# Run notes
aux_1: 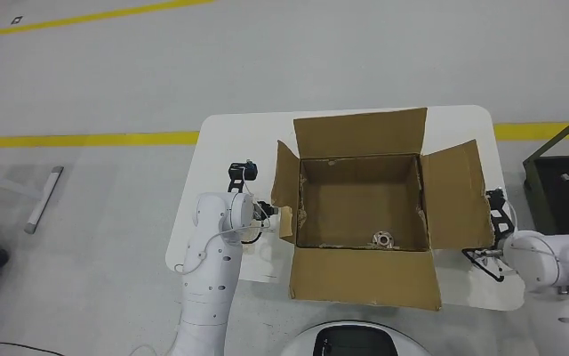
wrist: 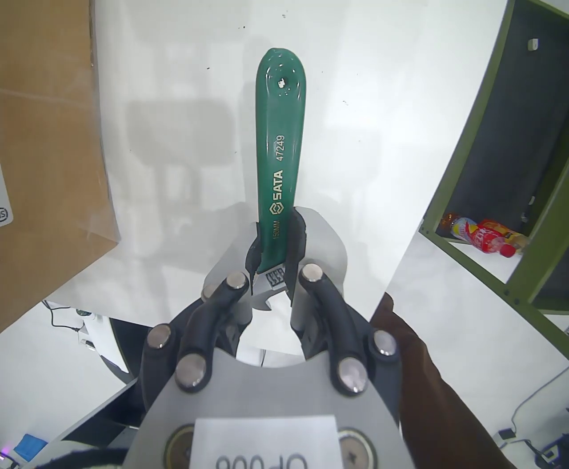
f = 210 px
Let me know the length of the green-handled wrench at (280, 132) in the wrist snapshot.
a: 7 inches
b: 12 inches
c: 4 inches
c
